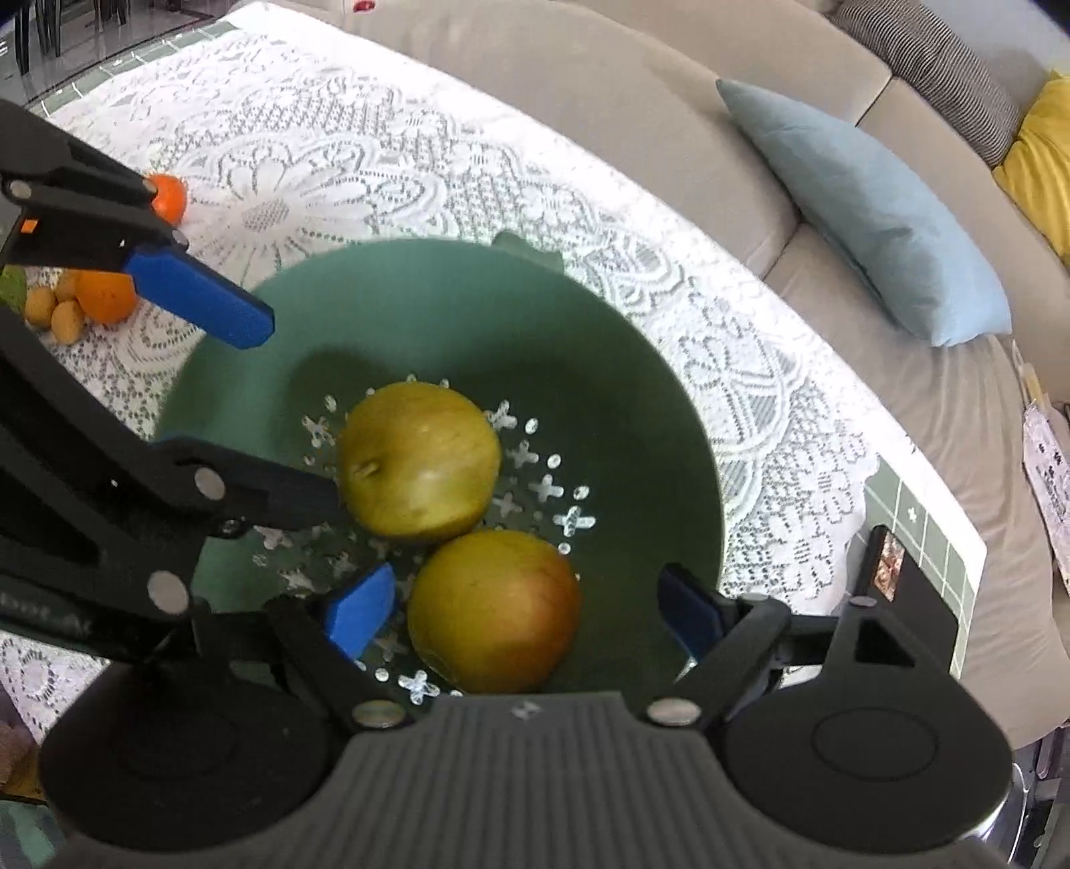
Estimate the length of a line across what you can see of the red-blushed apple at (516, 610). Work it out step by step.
True span ~ 6.1 cm
Edge pixels: (406, 610), (579, 610)
Span in the image = 579 - 406 = 173 px
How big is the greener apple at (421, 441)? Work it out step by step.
True span ~ 5.7 cm
Edge pixels: (394, 539), (438, 386)
Span in the image = sqrt((438 - 394)**2 + (539 - 386)**2) = 159 px
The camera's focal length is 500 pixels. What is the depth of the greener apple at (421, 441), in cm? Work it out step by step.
Distance = focal length * true span / span in the image = 500 * 5.7 / 159 = 17.9 cm
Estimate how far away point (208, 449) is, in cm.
8.6
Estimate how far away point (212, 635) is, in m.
0.07
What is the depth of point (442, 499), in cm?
17.1
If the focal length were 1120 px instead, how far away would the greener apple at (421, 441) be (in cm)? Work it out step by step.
Distance = focal length * true span / span in the image = 1120 * 5.7 / 159 = 40.2 cm
